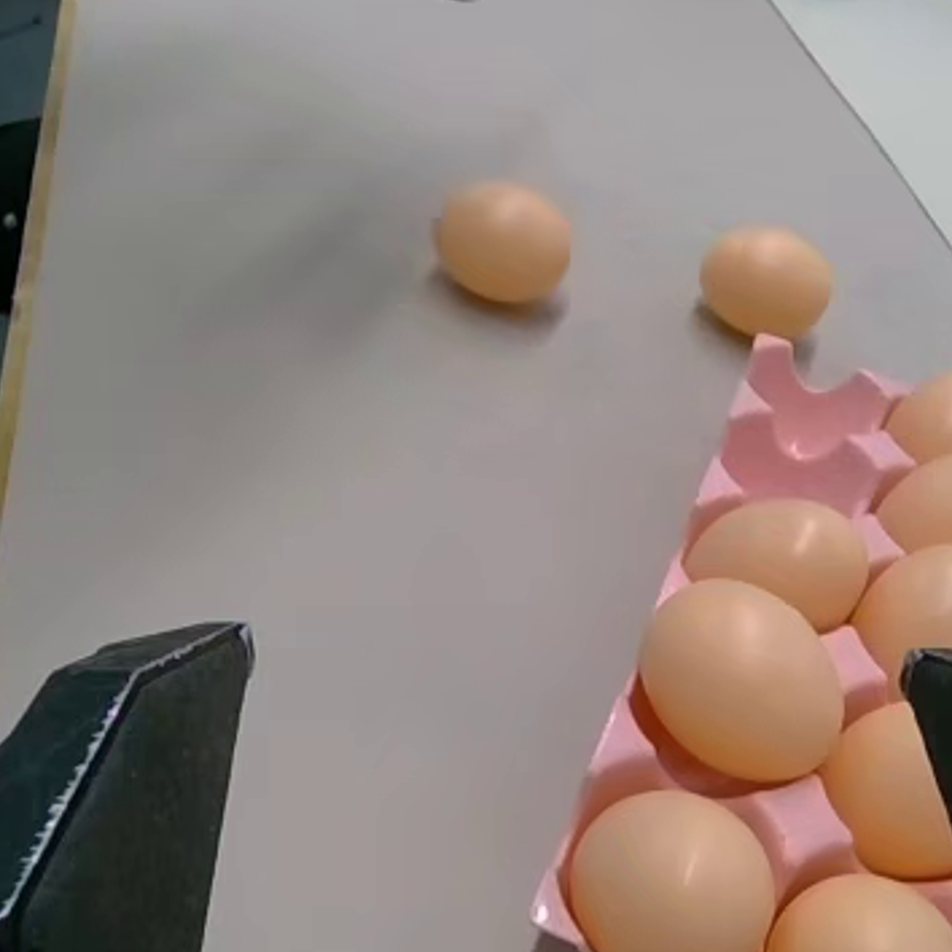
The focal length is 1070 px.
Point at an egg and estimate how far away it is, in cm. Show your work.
Position in the image: (738, 679)
Endpoints: (653, 622), (832, 741)
Size in the image = √((832 − 653)² + (741 − 622)²) = 215 px
Real size ≈ 4.7 cm
Depth = focal length × real size / size in the image = 1070 × 4.7 / 215 = 23.4 cm
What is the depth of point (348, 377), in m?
0.333
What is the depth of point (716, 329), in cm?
39.6
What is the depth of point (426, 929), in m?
0.225
